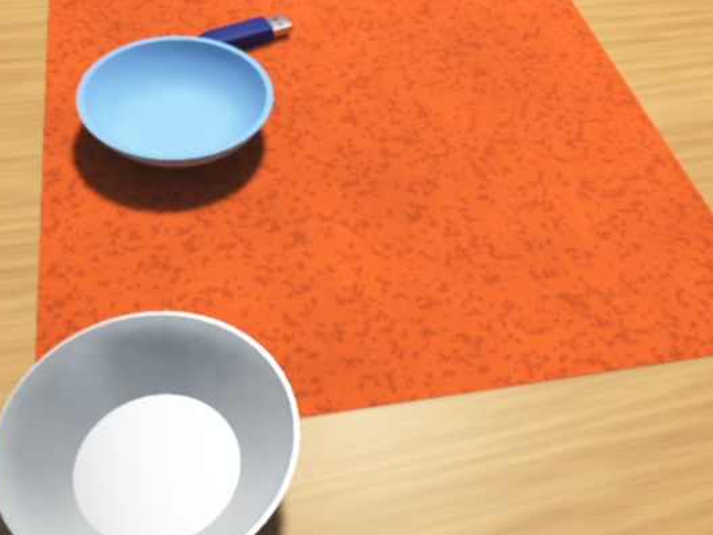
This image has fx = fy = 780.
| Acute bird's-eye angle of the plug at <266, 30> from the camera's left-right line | 32° |
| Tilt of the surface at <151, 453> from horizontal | 0° |
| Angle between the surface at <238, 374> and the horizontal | 51° |
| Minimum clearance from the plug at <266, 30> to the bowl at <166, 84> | 0.7in |
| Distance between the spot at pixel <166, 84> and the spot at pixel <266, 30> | 2.6in |
